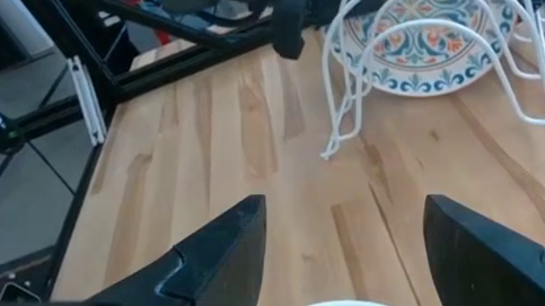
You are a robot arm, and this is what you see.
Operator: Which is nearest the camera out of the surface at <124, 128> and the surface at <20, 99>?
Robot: The surface at <124, 128>.
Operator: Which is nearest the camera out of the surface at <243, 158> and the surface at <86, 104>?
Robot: The surface at <243, 158>.
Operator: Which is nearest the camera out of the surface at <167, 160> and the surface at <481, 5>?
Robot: The surface at <481, 5>.
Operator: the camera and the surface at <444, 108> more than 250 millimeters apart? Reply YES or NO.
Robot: YES.
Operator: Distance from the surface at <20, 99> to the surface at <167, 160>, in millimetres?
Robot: 3447 millimeters.
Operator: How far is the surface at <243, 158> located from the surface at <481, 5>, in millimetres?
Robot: 315 millimeters.
